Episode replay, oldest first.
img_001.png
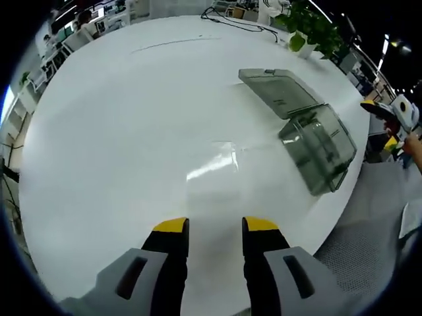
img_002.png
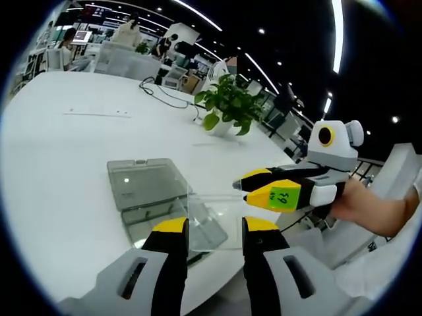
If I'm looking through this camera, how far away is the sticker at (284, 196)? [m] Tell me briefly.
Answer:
Depth: 0.105m.
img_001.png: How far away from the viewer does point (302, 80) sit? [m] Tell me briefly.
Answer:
0.302m from the camera.
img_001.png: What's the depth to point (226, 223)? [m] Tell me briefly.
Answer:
0.134m.
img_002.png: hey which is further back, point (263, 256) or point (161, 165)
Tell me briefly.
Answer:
I think point (161, 165).
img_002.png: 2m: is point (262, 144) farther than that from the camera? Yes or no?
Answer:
No
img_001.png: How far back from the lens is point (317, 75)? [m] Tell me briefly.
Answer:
Estimated at 0.372m.
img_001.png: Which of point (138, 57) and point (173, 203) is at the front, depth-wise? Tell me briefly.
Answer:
Point (173, 203), I think.
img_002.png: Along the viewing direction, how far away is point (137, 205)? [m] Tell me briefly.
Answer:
Roughly 0.187m.
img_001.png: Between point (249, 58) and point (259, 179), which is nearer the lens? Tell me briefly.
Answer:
I'd say point (259, 179).
